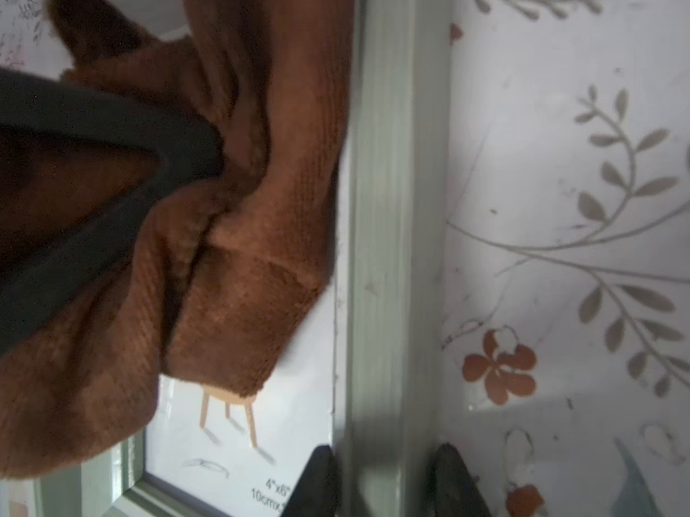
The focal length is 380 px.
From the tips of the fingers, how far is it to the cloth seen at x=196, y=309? Right now, the cloth seen at x=196, y=309 is 61 mm from the gripper tips.
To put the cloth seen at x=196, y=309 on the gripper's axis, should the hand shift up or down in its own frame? For pointing at the cloth seen at x=196, y=309, the required vertical shift in the gripper's own frame is up.
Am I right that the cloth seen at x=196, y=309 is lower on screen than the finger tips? No.
